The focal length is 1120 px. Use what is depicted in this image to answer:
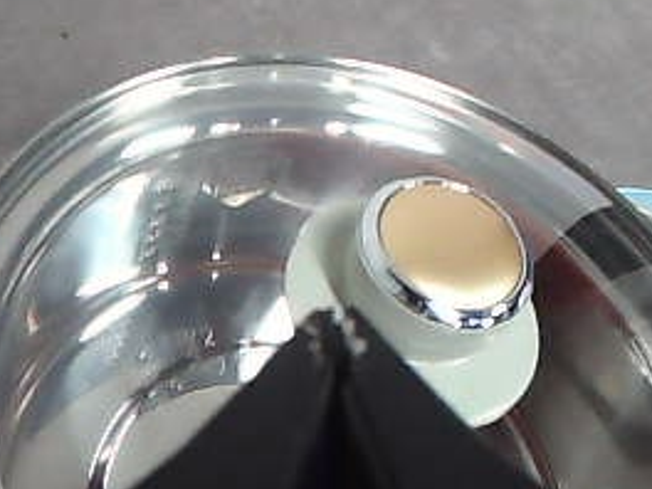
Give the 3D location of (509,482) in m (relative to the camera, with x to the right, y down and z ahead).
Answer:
(0.015, 0.019, 0.092)

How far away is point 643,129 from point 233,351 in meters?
0.340

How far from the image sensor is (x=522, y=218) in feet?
1.275

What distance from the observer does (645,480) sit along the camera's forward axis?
354 mm

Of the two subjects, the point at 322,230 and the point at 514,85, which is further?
the point at 514,85

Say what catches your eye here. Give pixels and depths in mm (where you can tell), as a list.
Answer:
- lid (267, 265)
- sage-green knob (445, 265): 272 mm

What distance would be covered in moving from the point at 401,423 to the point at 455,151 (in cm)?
29.5

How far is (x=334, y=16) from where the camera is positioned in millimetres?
621

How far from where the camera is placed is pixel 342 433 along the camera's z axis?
0.377ft

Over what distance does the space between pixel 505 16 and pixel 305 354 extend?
0.580 metres

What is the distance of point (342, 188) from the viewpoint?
0.395 m

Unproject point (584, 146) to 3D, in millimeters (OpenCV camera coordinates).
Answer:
(142, -54, 614)

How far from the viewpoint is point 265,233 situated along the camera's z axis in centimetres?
41.0

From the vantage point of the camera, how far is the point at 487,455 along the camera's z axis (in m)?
0.097

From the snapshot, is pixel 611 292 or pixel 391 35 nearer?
pixel 611 292

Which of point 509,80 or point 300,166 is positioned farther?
point 509,80

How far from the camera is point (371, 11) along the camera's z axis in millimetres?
634

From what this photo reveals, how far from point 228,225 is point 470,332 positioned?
5.97 inches
